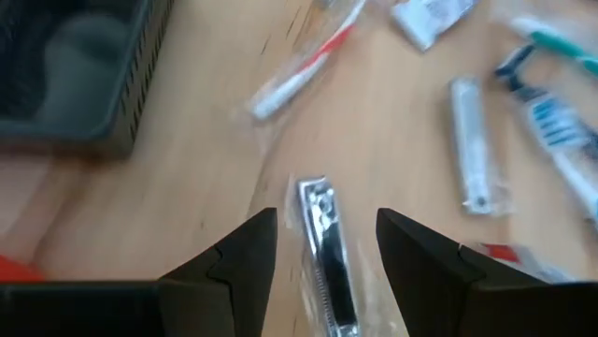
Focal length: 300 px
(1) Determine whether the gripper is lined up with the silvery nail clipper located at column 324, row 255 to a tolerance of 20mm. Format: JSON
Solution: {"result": false}
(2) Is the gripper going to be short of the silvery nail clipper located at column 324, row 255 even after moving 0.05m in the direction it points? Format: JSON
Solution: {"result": false}
